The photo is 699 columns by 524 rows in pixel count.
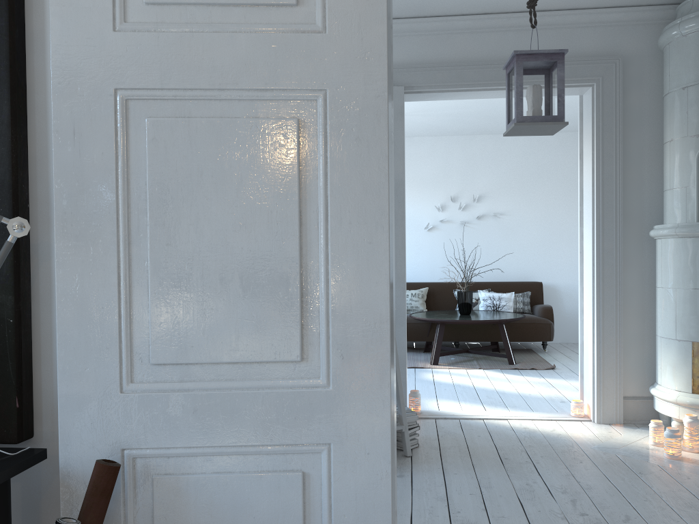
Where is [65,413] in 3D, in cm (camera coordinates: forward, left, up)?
(120, 57, -28)

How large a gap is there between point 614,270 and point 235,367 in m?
3.54

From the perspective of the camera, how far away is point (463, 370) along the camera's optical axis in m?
6.22

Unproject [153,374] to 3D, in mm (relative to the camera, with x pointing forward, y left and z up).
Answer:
(1219, 395, -204)

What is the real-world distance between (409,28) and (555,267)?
4804mm

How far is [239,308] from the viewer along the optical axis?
122 cm

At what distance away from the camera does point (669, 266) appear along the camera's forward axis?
3.77 metres

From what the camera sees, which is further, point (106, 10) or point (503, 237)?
point (503, 237)

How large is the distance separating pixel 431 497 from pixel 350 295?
2003 millimetres

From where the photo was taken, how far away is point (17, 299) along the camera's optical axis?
1.34 metres

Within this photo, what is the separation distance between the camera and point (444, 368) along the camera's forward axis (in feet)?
20.7

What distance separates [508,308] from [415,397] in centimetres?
353

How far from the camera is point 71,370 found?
3.95 ft

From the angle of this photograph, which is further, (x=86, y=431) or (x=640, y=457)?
(x=640, y=457)

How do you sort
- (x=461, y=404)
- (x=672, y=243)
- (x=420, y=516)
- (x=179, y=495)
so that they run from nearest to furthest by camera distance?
(x=179, y=495) → (x=420, y=516) → (x=672, y=243) → (x=461, y=404)

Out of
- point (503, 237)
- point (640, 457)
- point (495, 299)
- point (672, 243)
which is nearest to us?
point (640, 457)

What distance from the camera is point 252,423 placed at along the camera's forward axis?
48.2 inches

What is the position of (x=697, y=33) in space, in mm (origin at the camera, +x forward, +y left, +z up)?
(3627, -2088, 1439)

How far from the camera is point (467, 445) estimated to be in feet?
12.3

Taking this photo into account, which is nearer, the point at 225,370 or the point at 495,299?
the point at 225,370

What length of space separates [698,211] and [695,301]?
1.80ft

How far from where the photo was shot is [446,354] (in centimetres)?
667

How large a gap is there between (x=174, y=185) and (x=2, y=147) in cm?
44
